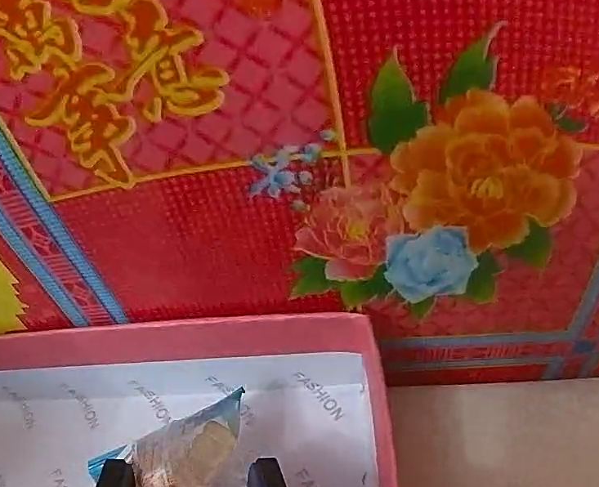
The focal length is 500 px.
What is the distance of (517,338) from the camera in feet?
0.455

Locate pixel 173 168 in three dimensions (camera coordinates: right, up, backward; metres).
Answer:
(-0.025, 0.016, -0.101)

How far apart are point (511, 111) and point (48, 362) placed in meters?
0.150

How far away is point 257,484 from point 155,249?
0.197 ft

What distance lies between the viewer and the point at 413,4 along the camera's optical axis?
0.249 feet

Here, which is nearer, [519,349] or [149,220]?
[149,220]

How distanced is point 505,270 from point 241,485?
8.5cm

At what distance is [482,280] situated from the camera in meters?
0.122

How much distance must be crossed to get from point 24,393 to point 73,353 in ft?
0.116

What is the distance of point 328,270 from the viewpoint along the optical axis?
12.3cm

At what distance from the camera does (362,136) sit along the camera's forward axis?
9.6 centimetres

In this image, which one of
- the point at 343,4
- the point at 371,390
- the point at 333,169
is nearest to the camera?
the point at 343,4

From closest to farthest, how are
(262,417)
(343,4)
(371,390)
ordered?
(343,4) → (371,390) → (262,417)

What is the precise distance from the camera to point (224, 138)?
0.096 m

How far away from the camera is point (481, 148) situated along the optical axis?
96 mm

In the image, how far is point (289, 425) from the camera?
0.141m

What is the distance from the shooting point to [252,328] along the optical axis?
0.134m

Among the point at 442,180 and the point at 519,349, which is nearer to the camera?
the point at 442,180

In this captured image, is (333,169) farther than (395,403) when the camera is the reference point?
No

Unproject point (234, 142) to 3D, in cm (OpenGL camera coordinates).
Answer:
(-1.2, 2.0, -9.7)

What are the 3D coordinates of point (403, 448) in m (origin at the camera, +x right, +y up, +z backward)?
(0.033, -0.059, -0.139)

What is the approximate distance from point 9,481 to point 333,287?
12.7 centimetres

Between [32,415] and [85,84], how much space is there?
0.127m
